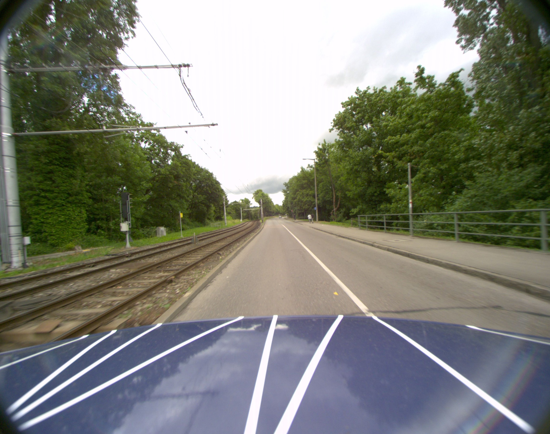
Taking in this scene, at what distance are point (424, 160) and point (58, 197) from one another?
2222cm

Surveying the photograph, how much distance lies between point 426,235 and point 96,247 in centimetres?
2058

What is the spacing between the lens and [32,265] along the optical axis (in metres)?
9.02

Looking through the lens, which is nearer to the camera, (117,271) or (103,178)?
(117,271)

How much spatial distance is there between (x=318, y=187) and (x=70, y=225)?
117ft

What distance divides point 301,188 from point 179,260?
129 ft

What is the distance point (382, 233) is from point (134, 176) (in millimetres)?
19780

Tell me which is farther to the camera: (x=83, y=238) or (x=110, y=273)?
(x=83, y=238)

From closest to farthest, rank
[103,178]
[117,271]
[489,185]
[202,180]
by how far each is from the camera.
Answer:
[117,271] < [489,185] < [103,178] < [202,180]

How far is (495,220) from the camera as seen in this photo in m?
8.24

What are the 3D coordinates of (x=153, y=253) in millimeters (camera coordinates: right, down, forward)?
(-7063, 2016, 11163)

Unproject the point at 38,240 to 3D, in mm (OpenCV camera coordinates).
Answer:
(-13486, 1237, 10984)

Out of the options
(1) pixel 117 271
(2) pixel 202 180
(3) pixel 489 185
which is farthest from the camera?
(2) pixel 202 180

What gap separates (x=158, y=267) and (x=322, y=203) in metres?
33.3

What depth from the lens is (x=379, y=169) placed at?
22.3m

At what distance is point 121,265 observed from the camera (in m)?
8.49

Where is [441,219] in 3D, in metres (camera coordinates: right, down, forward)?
(8.74, 0.02, 10.18)

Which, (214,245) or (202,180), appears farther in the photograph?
(202,180)

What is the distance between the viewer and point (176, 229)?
27.3m

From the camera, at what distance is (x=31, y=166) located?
10.0 metres

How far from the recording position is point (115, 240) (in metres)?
15.9

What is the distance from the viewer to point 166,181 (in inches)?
823

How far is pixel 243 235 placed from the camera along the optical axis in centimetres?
1996
